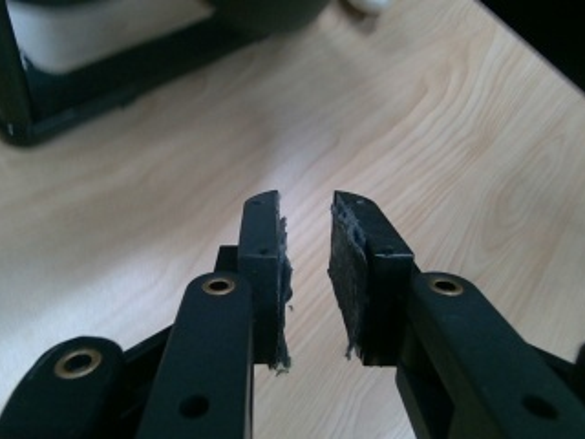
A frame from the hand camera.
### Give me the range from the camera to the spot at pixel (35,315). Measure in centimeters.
16.9 centimeters

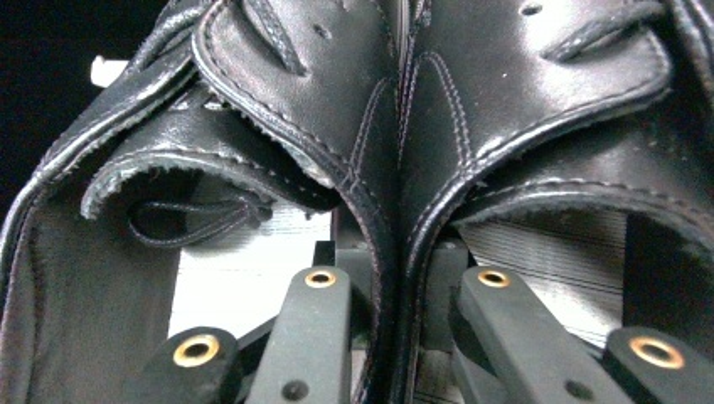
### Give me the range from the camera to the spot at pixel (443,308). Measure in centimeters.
8.2 centimeters

